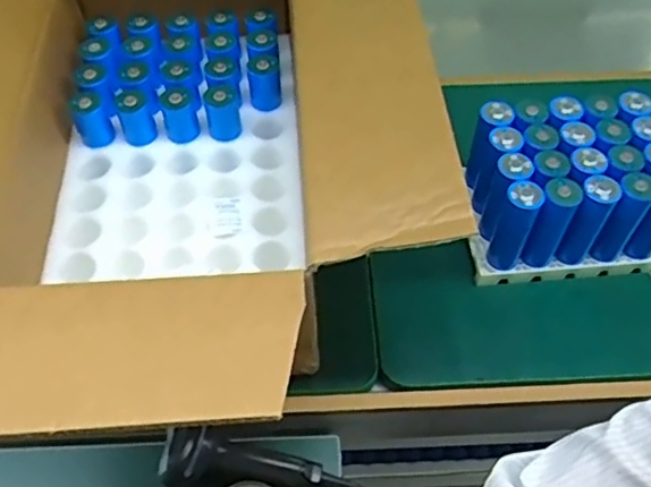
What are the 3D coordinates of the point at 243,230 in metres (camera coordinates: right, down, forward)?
(-0.090, -0.014, 0.705)

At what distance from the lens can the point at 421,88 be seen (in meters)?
0.64

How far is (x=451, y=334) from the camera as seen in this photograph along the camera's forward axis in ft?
2.55

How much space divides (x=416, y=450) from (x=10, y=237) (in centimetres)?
73.5

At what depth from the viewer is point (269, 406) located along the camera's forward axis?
0.44 m

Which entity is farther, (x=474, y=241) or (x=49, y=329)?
(x=474, y=241)

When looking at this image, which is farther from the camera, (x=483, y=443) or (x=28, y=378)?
(x=483, y=443)

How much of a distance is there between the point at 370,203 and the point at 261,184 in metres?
0.20

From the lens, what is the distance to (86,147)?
0.78 metres

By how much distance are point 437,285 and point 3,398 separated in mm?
506

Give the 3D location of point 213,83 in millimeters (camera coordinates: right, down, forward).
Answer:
(-138, -198, 791)

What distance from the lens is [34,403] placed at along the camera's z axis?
1.470 feet

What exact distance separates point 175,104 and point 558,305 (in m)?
0.53

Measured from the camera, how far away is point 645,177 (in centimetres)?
70.9

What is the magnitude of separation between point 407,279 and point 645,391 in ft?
0.97

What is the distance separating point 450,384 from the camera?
72.6 cm

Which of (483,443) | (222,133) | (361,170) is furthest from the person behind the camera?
(483,443)

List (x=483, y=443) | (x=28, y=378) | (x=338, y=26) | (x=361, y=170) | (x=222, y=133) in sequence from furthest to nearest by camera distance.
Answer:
(x=483, y=443)
(x=222, y=133)
(x=338, y=26)
(x=361, y=170)
(x=28, y=378)

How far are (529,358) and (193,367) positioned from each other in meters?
0.47

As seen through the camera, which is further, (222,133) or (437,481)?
(437,481)

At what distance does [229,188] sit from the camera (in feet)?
2.43

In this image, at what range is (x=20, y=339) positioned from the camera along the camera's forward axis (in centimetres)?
49.2

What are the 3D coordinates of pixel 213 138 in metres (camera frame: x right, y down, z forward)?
(-0.138, -0.130, 0.793)
